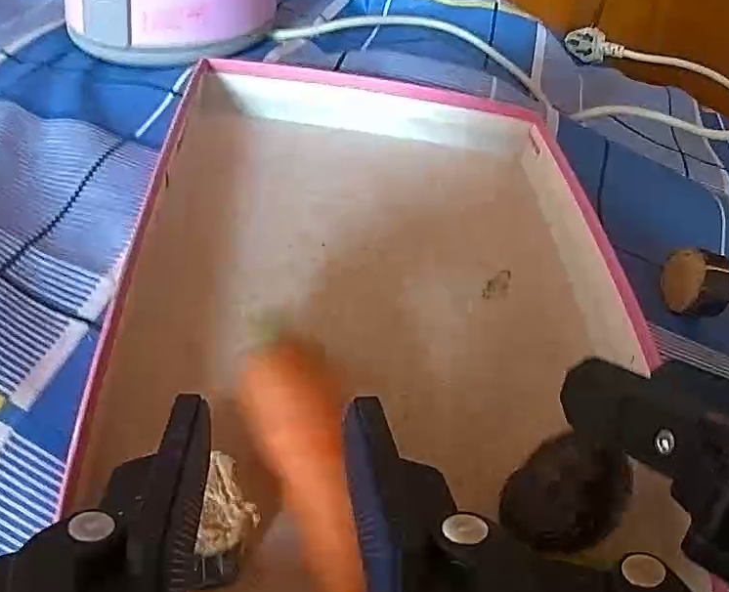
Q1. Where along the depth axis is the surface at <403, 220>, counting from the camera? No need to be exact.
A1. 27 cm

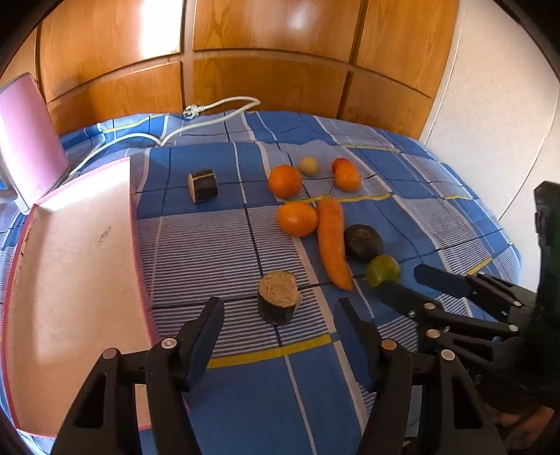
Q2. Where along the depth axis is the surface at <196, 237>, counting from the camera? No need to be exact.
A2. 19 cm

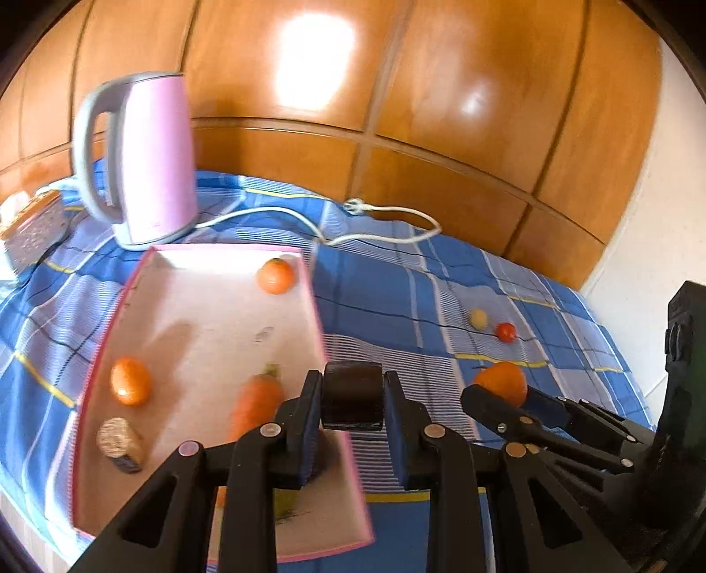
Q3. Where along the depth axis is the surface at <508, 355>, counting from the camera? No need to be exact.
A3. 31 cm

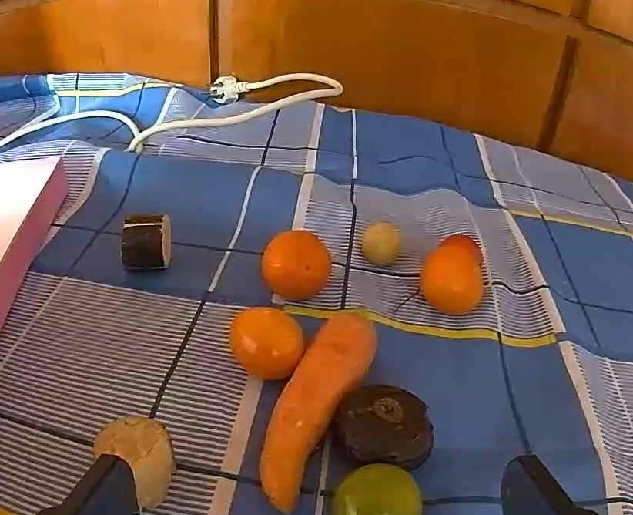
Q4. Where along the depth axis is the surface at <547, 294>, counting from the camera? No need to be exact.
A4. 28 cm

